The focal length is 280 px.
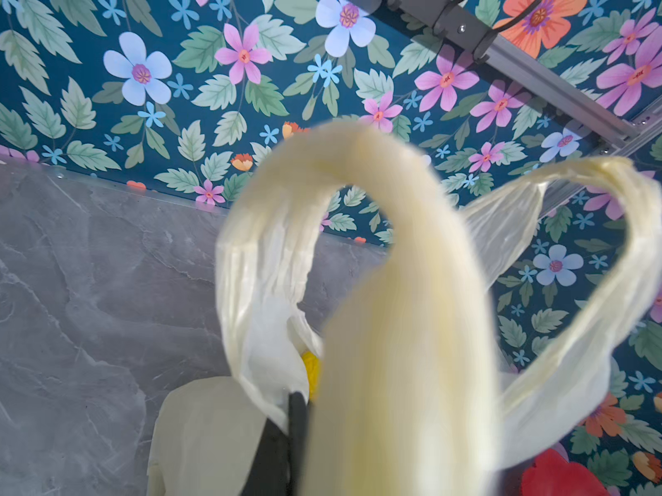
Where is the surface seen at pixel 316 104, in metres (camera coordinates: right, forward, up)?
(-0.028, 0.456, 0.219)

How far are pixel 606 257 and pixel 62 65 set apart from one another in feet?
3.22

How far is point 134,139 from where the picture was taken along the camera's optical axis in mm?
419

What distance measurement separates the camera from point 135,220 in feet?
1.36

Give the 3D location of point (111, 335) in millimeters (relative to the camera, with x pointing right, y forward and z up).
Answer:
(-274, 309, -102)

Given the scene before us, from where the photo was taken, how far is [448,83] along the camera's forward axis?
1.593ft

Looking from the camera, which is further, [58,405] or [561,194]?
[561,194]

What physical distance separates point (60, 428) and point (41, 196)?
31.8cm

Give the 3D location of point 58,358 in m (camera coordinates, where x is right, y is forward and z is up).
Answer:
(-0.307, 0.269, -0.117)

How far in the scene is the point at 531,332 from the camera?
2.349 ft

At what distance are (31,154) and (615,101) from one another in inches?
39.55

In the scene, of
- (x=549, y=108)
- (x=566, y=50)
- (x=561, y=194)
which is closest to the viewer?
(x=566, y=50)

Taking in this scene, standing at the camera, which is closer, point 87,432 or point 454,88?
point 87,432

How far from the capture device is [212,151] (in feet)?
1.53

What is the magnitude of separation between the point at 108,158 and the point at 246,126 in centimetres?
24.5

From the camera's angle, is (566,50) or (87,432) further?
(566,50)

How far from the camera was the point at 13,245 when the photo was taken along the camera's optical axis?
30.5 cm

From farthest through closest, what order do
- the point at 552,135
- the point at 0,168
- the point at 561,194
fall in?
the point at 561,194
the point at 552,135
the point at 0,168

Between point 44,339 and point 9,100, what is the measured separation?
334mm

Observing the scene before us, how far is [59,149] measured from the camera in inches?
15.67

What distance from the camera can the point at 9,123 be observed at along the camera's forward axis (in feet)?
1.16

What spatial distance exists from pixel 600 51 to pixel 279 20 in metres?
0.49

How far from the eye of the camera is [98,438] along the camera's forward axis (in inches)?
9.94
